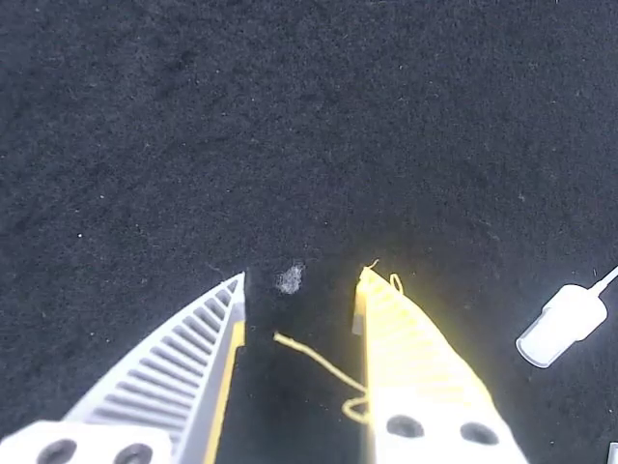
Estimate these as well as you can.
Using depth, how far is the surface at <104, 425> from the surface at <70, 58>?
12.6 cm

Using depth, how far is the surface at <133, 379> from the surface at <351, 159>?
12.7 cm

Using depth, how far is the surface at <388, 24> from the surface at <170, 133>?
11.1 cm

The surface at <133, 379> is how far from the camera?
8.7 cm

